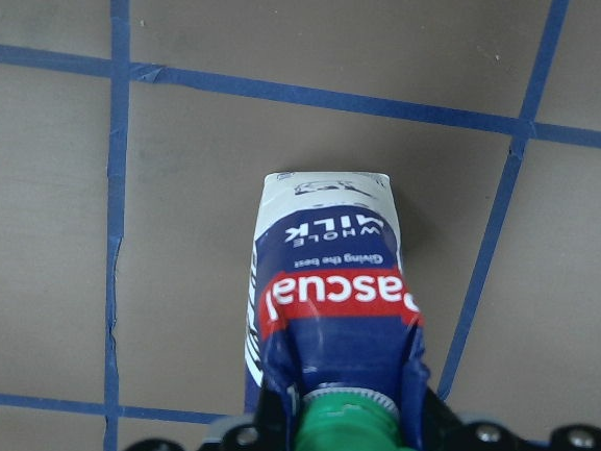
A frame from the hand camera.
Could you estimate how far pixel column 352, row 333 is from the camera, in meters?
0.143 m
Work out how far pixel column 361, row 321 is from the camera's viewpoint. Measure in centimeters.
14.5 cm
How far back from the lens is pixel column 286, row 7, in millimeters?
257 mm
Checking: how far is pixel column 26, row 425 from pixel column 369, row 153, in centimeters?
31.6 cm
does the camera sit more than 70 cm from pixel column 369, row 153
No
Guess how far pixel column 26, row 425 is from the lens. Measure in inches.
14.1 in
